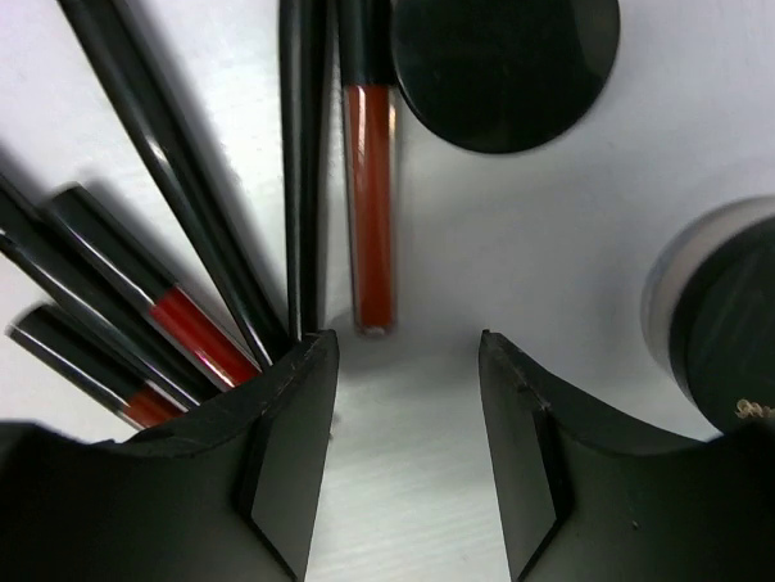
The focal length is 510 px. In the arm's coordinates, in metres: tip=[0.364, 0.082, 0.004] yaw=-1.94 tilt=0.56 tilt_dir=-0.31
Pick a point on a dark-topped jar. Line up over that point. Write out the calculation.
Dark-topped jar: pixel (744, 312)
Spot straight below the gripper: (406, 340)
Offset right in the picture ≈ 0.079 m
Offset up in the picture ≈ 0.020 m
Picture right, in the arm's axes = (cos(yaw), sin(yaw)) = (cos(-1.94), sin(-1.94)) = (-0.361, -0.933)
Picture up, in the arm's axes = (-sin(yaw), cos(yaw)) = (0.933, -0.361)
Move = offset right × picture right + offset up × picture up = 0.079 × (-0.361, -0.933) + 0.020 × (0.933, -0.361) = (-0.010, -0.081) m
New position = tip + move = (0.364, 0.082) + (-0.010, -0.081) = (0.354, 0.001) m
Length of the move = √((-0.010)² + (-0.081)²) = 0.082 m
Already lined up (within 0.02 m)? 0.082 ≥ 0.02, so no
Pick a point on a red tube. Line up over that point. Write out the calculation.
Red tube: pixel (372, 198)
Spot straight below the gripper: (406, 340)
Offset right in the picture ≈ -0.008 m
Offset up in the picture ≈ 0.044 m
Picture right, in the arm's axes = (cos(yaw), sin(yaw)) = (cos(-1.94), sin(-1.94)) = (-0.361, -0.933)
Picture up, in the arm's axes = (-sin(yaw), cos(yaw)) = (0.933, -0.361)
Move = offset right × picture right + offset up × picture up = -0.008 × (-0.361, -0.933) + 0.044 × (0.933, -0.361) = (0.044, -0.008) m
New position = tip + move = (0.364, 0.082) + (0.044, -0.008) = (0.408, 0.074) m
Length of the move = √(0.044² + (-0.008)²) = 0.045 m
Already lined up (within 0.02 m)? 0.045 ≥ 0.02, so no
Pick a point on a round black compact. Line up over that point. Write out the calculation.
Round black compact: pixel (507, 49)
Spot straight below the gripper: (406, 340)
Offset right in the picture ≈ 0.021 m
Offset up in the picture ≈ 0.076 m
Picture right, in the arm's axes = (cos(yaw), sin(yaw)) = (cos(-1.94), sin(-1.94)) = (-0.361, -0.933)
Picture up, in the arm's axes = (-sin(yaw), cos(yaw)) = (0.933, -0.361)
Move = offset right × picture right + offset up × picture up = 0.021 × (-0.361, -0.933) + 0.076 × (0.933, -0.361) = (0.063, -0.047) m
New position = tip + move = (0.364, 0.082) + (0.063, -0.047) = (0.427, 0.035) m
Length of the move = √(0.063² + (-0.047)²) = 0.079 m
Already lined up (within 0.02 m)? 0.079 ≥ 0.02, so no
